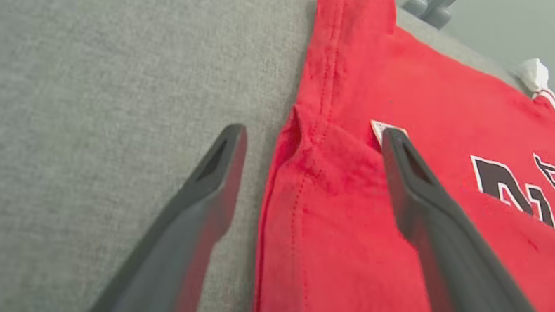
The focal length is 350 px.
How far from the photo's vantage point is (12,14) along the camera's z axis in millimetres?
133

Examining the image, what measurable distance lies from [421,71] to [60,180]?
217 mm

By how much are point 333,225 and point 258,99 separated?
0.07m

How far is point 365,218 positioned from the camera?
6.05 inches

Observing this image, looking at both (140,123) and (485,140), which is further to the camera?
(485,140)

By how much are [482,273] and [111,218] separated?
0.11 metres

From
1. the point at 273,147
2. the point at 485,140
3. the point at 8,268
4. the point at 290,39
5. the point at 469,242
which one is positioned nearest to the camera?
the point at 469,242

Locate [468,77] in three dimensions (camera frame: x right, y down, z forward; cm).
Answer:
(15.4, -6.3, 25.8)

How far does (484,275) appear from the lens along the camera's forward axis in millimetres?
60

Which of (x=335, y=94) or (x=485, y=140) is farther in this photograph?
(x=485, y=140)

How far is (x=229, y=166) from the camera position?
9.5 centimetres

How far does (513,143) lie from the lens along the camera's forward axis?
246 mm

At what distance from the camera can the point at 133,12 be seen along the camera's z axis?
0.15 meters

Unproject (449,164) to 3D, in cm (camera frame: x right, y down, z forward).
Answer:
(10.5, 0.5, 20.2)

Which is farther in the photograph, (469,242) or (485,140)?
(485,140)

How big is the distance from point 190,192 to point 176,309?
0.03m

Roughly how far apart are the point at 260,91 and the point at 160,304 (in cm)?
11.6

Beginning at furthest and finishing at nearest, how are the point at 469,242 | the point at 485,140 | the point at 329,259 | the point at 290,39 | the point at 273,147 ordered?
the point at 485,140 → the point at 290,39 → the point at 273,147 → the point at 329,259 → the point at 469,242

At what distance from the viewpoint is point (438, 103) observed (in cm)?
22.4

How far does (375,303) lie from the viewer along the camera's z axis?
0.450ft

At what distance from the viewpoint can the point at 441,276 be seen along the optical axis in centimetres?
6.4

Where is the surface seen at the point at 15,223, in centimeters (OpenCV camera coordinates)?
(-8.1, 2.1, 11.2)

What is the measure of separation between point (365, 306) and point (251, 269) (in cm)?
4.6
